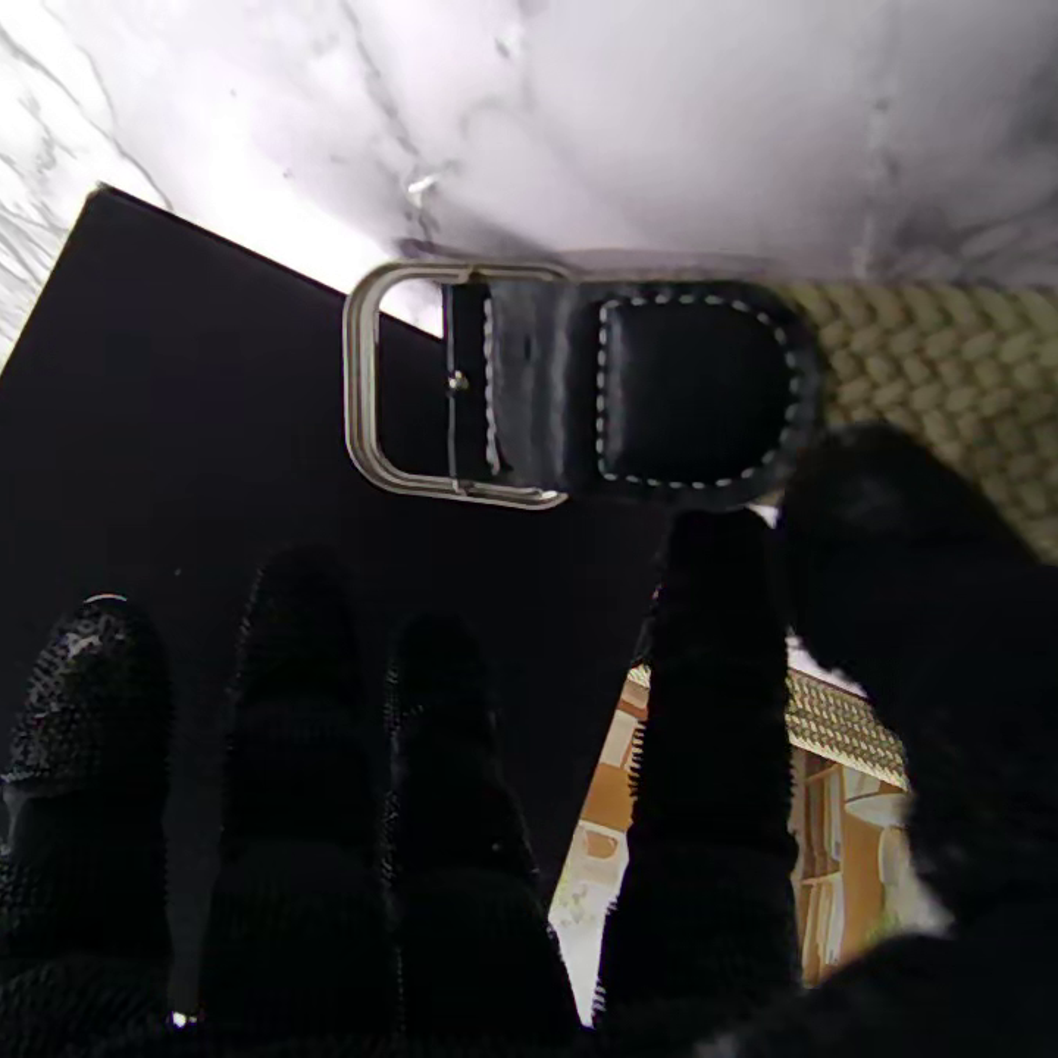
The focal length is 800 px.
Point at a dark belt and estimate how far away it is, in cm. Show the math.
Pixel: (632, 384)
Edges: (576, 494), (585, 280)
Apparent size = √((585 − 576)² + (494 − 280)²) = 214 px
Physical size ≈ 3.2 cm
Distance from the camera = focal length × physical size / apparent size = 800 × 3.2 / 214 = 12.0 cm
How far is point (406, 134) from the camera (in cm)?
11.4
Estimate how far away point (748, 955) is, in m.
0.097
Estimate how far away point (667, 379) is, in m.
0.114
